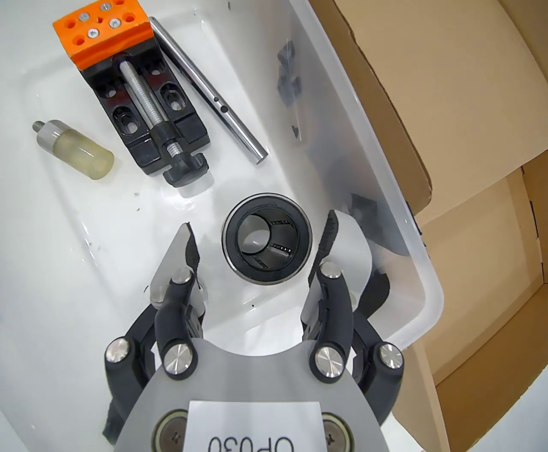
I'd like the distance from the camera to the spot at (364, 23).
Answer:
around 5.8 inches
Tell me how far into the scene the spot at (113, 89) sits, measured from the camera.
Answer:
around 6.0 inches
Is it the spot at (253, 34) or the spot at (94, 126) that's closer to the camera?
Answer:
the spot at (253, 34)
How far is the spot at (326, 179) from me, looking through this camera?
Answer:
around 5.5 inches
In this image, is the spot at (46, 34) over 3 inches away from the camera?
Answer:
yes
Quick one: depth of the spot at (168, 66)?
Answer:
around 6.1 inches
